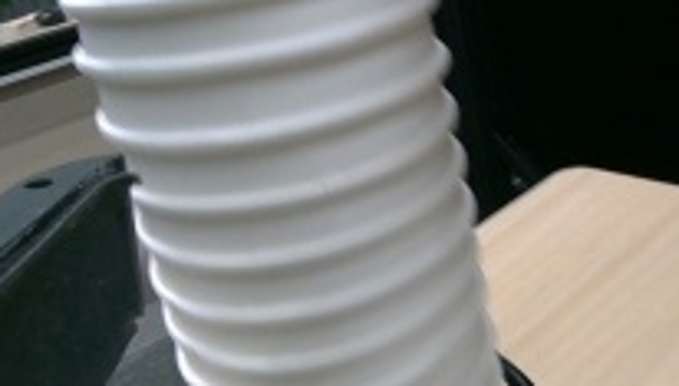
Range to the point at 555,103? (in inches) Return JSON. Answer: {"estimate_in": 57.9}
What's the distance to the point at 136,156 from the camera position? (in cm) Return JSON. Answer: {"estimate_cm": 15.6}
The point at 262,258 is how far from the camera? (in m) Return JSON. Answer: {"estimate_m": 0.156}
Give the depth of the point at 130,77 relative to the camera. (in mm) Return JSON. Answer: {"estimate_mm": 147}
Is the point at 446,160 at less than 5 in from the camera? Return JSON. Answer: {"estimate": false}
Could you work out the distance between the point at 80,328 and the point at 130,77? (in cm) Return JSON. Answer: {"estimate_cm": 7.6}
